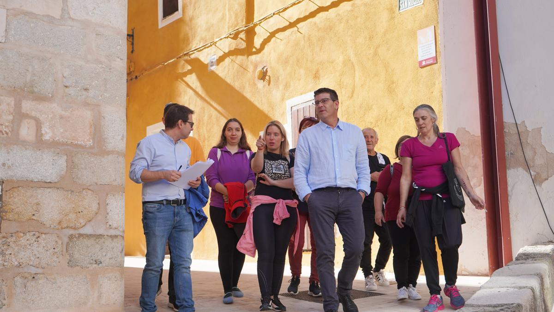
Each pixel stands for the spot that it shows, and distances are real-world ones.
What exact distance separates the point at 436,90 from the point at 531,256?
2.73 meters

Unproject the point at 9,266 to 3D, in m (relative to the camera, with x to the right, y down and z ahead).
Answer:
(-1.66, 0.69, 3.79)

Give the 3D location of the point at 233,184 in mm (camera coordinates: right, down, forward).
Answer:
(-395, 255, 5512)

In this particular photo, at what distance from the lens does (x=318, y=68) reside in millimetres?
9656

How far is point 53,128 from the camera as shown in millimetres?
4105

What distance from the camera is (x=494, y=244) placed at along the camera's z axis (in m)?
6.82

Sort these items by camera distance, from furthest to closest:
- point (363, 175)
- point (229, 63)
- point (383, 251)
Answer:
point (229, 63) → point (383, 251) → point (363, 175)

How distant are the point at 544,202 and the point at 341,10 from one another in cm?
428

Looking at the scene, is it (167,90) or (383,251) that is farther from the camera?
(167,90)

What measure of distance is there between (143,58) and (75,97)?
407 inches

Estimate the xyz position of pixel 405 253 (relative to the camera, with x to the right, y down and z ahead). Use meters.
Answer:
(1.14, 0.86, 5.42)

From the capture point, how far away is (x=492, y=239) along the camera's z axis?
6.82 meters

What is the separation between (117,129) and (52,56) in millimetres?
671

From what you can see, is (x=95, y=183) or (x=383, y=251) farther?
(x=383, y=251)

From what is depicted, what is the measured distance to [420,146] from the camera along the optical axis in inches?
196

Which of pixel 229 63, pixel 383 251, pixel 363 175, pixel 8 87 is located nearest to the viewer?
pixel 8 87

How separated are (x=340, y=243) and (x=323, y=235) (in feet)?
14.1

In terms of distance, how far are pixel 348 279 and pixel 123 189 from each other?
1.78 m

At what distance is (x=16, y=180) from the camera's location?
3900mm

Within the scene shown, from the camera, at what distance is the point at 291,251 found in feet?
19.3

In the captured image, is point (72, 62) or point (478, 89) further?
point (478, 89)

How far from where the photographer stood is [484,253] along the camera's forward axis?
22.7 ft

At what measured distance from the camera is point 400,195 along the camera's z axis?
5062 millimetres
